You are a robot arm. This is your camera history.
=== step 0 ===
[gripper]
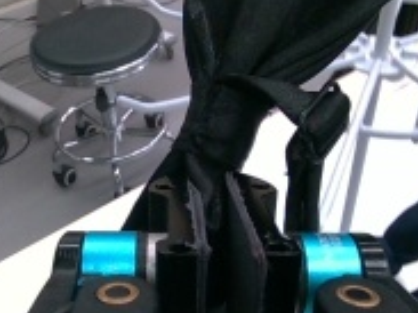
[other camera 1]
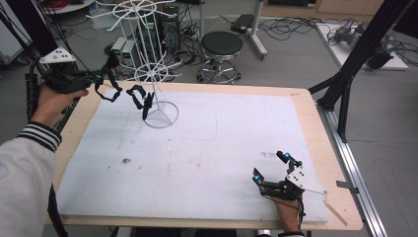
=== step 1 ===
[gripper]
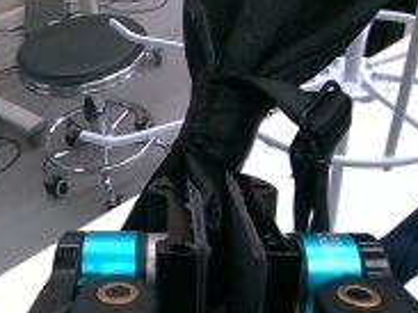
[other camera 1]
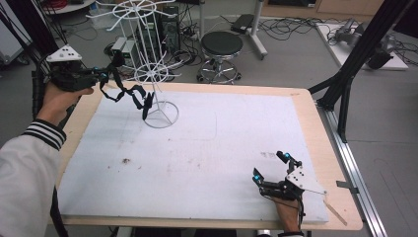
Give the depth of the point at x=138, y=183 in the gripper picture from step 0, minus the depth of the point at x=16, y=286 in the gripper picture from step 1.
101.8 cm
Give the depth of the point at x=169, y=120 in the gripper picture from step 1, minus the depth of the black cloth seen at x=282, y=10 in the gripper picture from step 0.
153.8 cm
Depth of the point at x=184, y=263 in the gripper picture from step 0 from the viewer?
Approximately 7.9 cm
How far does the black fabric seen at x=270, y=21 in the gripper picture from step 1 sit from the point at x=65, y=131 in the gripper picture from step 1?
Approximately 156.7 cm
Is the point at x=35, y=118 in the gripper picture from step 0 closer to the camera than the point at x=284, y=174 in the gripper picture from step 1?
No
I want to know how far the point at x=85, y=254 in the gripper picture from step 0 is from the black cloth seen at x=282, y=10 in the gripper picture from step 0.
Approximately 6.1 cm
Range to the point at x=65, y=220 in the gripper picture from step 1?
Approximately 132.8 cm
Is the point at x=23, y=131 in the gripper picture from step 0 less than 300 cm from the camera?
Yes
